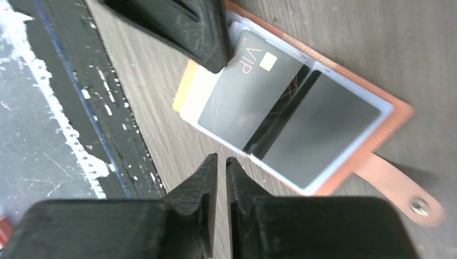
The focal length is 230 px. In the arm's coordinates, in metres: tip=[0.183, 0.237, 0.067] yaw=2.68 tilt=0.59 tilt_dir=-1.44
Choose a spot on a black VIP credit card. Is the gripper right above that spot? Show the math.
Black VIP credit card: pixel (242, 102)
Going straight down, the gripper lands at: (242, 133)
Gap right in the picture ≈ 0.001 m
Gap up in the picture ≈ 0.026 m
Picture right, in the arm's axes = (cos(yaw), sin(yaw)) = (cos(2.68), sin(2.68)) = (-0.895, 0.445)
Picture up, in the arm's axes = (-sin(yaw), cos(yaw)) = (-0.445, -0.895)
Move = gap right * picture right + gap up * picture up = 0.001 * (-0.895, 0.445) + 0.026 * (-0.445, -0.895) = (-0.012, -0.023) m
Target = tip + move = (0.183, 0.237) + (-0.012, -0.023) = (0.171, 0.214) m
Length of the move = sqrt((-0.012)^2 + (-0.023)^2) = 0.026 m
Lined up (within 0.02 m)? 0.026 >= 0.02, so no
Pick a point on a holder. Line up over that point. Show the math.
Holder: pixel (399, 116)
Going straight down, the gripper lands at: (242, 133)
Gap right in the picture ≈ 0.107 m
Gap up in the picture ≈ 0.025 m
Picture right, in the arm's axes = (cos(yaw), sin(yaw)) = (cos(2.68), sin(2.68)) = (-0.895, 0.445)
Picture up, in the arm's axes = (-sin(yaw), cos(yaw)) = (-0.445, -0.895)
Move = gap right * picture right + gap up * picture up = 0.107 * (-0.895, 0.445) + 0.025 * (-0.445, -0.895) = (-0.107, 0.025) m
Target = tip + move = (0.183, 0.237) + (-0.107, 0.025) = (0.076, 0.262) m
Length of the move = sqrt((-0.107)^2 + 0.025^2) = 0.110 m
Lined up before moving (within 0.02 m)? 0.110 >= 0.02, so no
